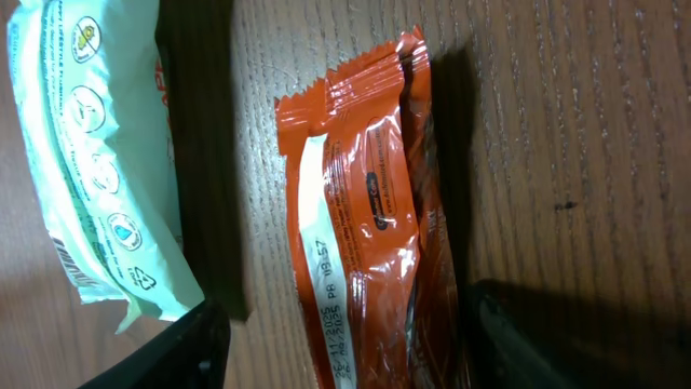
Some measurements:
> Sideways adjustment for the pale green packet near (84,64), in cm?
7.1 left
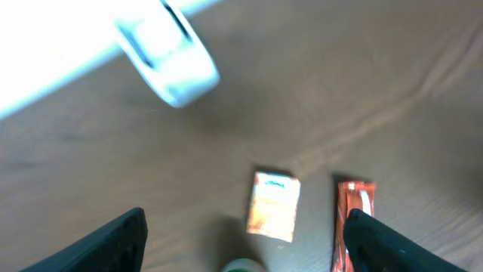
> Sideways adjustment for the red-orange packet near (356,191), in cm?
13.5 right
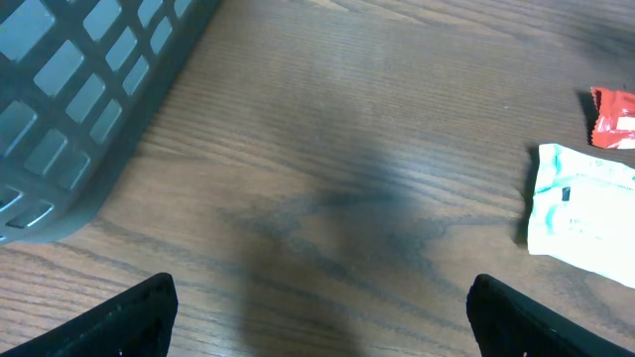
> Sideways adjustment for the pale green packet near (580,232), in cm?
17.0 right
